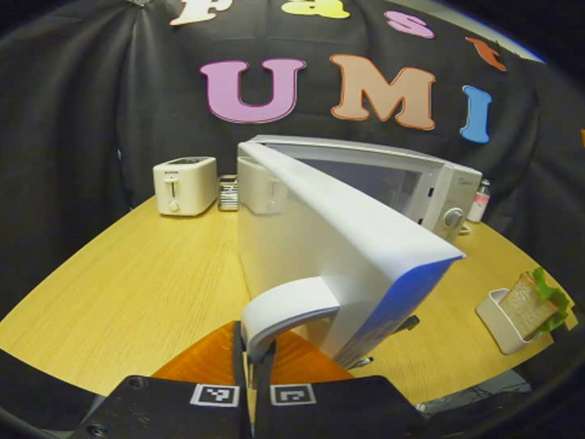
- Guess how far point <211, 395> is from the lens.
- 6.1cm
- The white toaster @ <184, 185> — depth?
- 56.3cm
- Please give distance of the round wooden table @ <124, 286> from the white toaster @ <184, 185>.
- 32.2cm
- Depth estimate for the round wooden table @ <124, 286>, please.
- 31.8cm
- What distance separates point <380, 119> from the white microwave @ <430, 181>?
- 41.6cm
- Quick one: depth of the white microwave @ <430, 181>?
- 40.9cm
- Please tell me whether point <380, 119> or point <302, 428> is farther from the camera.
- Point <380, 119>
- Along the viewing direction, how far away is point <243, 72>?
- 63.7cm
